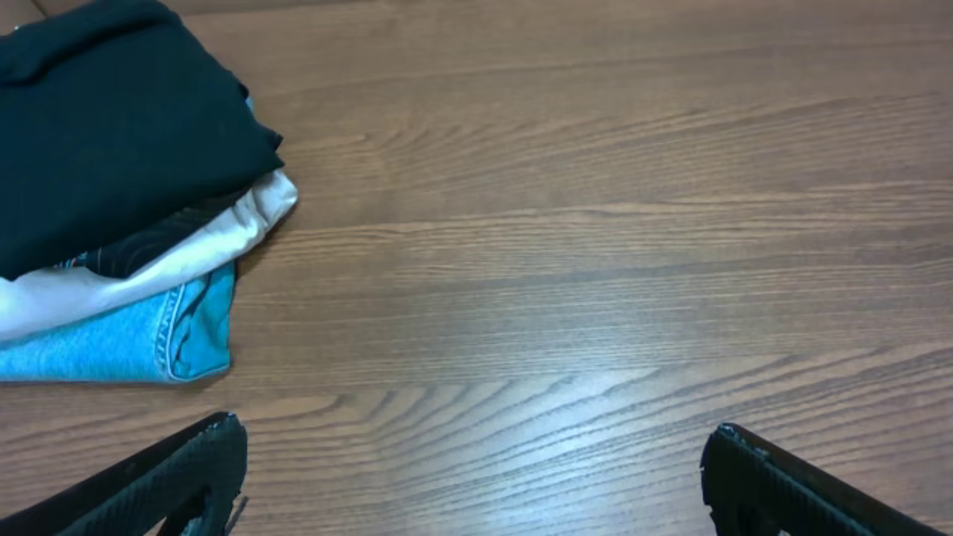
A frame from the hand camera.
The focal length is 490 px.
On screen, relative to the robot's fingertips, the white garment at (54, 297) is higher.
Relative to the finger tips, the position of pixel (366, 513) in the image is lower.
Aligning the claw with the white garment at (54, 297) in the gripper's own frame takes 309 millimetres to the left and 99 millimetres down.
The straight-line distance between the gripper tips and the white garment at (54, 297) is 399 millimetres.
